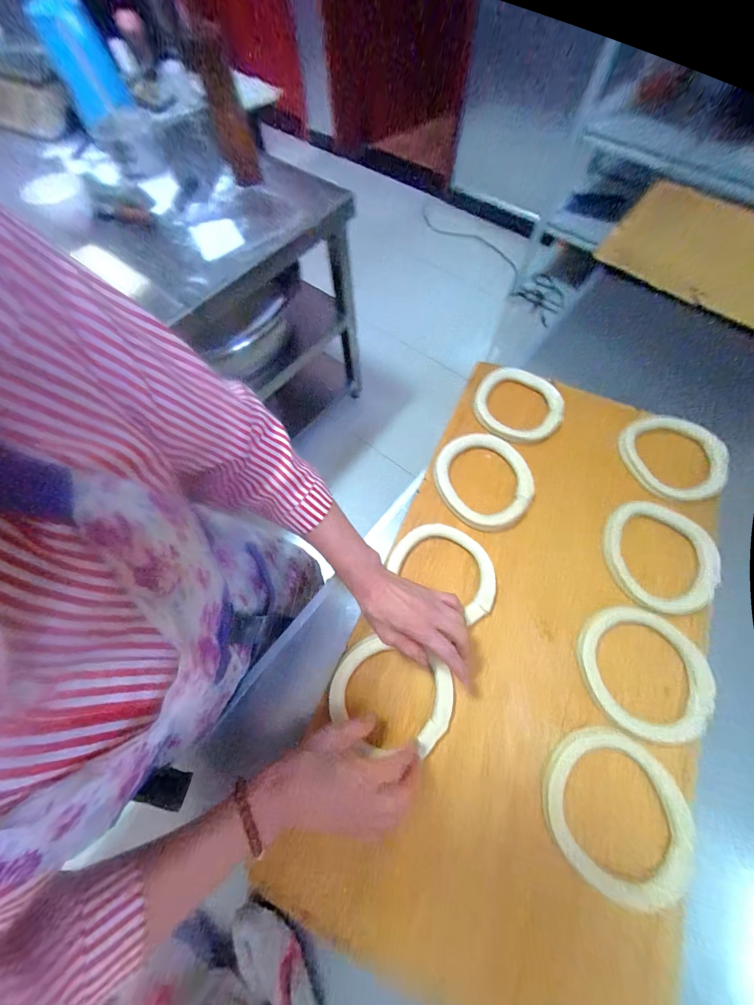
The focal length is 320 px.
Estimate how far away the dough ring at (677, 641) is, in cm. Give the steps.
Endpoints: (645, 610), (645, 742)
Actual size ≈ 16.0 cm
Size in pixels = 742 − 610 = 132 px
Distance from the camera = focal length × actual size / size in pixels = 320 × 16.0 / 132 = 38.8 cm
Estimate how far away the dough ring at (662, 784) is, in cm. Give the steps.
Endpoints: (617, 730), (617, 905)
Actual size ≈ 18.7 cm
Size in pixels = 905 − 730 = 175 px
Distance from the camera = focal length × actual size / size in pixels = 320 × 18.7 / 175 = 34.2 cm
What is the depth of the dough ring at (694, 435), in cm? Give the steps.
Endpoints: (619, 455), (729, 455)
Actual size ≈ 17.4 cm
Size in pixels = 729 − 619 = 110 px
Distance from the camera = focal length × actual size / size in pixels = 320 × 17.4 / 110 = 50.6 cm
